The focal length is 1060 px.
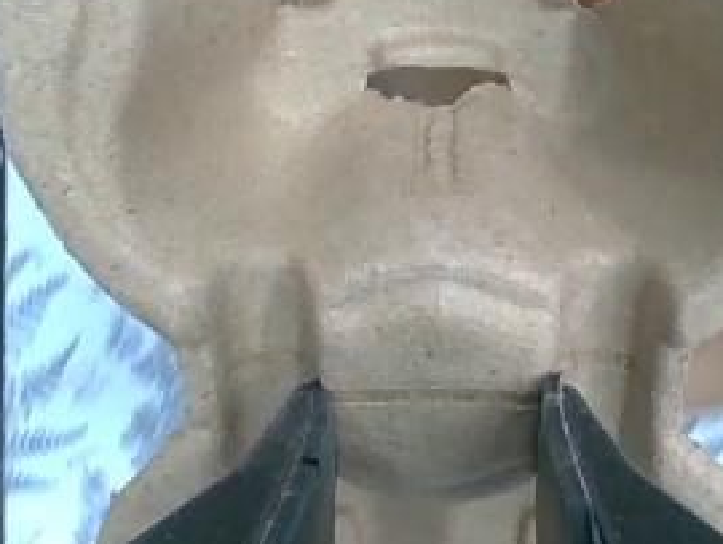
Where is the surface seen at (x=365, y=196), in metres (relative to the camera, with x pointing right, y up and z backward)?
(0.001, 0.010, -0.147)

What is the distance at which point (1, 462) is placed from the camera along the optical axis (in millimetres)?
492

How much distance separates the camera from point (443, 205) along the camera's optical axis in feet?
0.48

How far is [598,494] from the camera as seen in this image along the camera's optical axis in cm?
10.0

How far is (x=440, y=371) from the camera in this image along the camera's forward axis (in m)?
0.14

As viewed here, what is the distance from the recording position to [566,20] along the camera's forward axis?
0.15m

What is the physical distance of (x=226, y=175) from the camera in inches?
5.95

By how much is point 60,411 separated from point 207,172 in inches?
14.78

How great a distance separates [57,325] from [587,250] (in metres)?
0.41

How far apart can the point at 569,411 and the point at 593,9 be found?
61mm

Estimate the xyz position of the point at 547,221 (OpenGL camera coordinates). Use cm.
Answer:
(2.6, 0.7, -14.5)

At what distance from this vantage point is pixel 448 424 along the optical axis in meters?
0.14

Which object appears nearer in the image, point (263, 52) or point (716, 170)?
point (716, 170)

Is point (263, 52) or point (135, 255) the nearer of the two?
point (135, 255)

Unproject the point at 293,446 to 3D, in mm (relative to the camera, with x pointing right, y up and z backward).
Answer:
(-7, -19, -117)

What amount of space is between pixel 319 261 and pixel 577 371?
3.9 centimetres

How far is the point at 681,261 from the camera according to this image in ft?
0.44

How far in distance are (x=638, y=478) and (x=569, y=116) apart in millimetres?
68

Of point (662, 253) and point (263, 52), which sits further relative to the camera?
point (263, 52)

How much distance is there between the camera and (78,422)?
0.50 m
